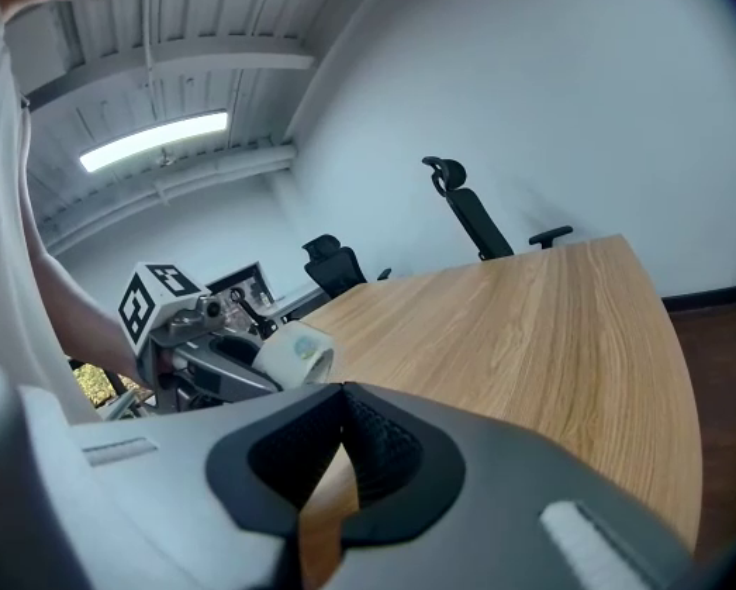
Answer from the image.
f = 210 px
The picture puts pixel (304, 289) at a depth of 2.4 m.
Pixel (349, 231) lies at roughly 2.2 m from the camera.
Between pixel (334, 259) and the tape near (297, 354), the one closer to the camera is the tape near (297, 354).
Between pixel (401, 154) and pixel (432, 133), the greater distance from the camera belongs to pixel (401, 154).
The depth of pixel (434, 158) exceeds that of pixel (480, 306) by 0.3 m.
The direct distance between pixel (432, 133) and pixel (304, 289) works out to 2.0 m.
The actual distance between pixel (480, 306) and the tape near (297, 354) is close to 0.4 m.
